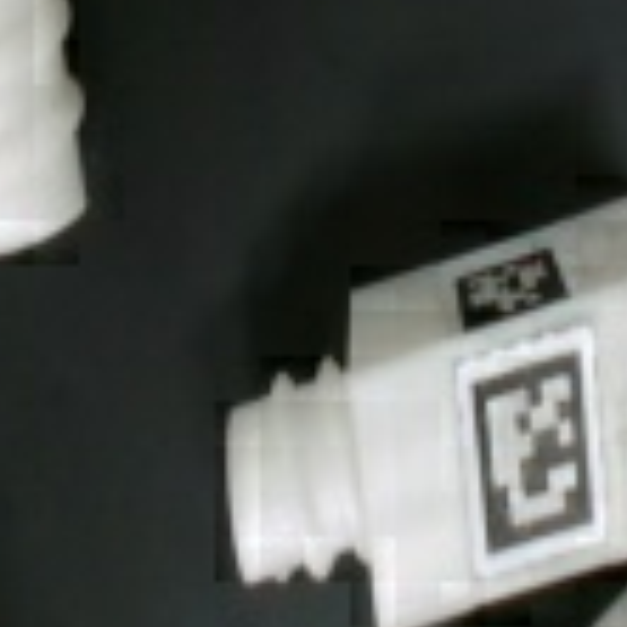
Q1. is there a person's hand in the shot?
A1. No, no hand in view

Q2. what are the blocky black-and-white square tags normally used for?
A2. Visual tracking or identification by a camera

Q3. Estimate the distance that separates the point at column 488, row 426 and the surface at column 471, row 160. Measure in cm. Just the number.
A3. 3.7

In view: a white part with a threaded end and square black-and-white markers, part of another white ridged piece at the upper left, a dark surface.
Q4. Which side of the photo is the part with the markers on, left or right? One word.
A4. Right

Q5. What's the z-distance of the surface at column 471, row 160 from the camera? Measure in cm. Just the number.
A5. 18.4

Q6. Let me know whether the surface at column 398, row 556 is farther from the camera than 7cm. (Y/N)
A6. Y.

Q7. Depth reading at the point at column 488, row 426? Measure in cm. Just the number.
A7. 16.2

